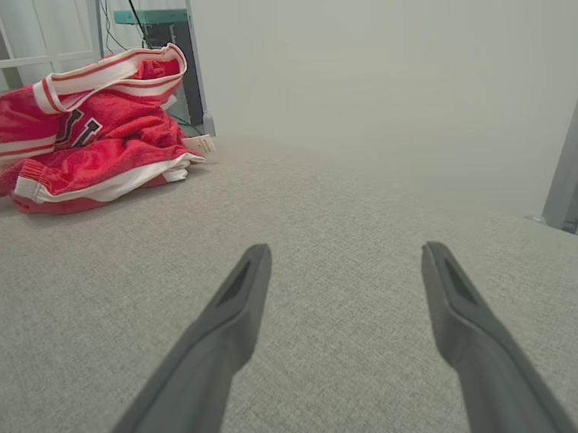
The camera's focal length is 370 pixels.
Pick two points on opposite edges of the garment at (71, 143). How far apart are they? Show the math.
Real span ≈ 11.7 cm
Edges: (50, 75), (92, 209)
Span in pixels = √((92 - 50)² + (209 - 75)²) = 140 px
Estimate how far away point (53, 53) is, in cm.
223.9
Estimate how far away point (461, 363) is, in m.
0.077
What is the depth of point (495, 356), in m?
0.068
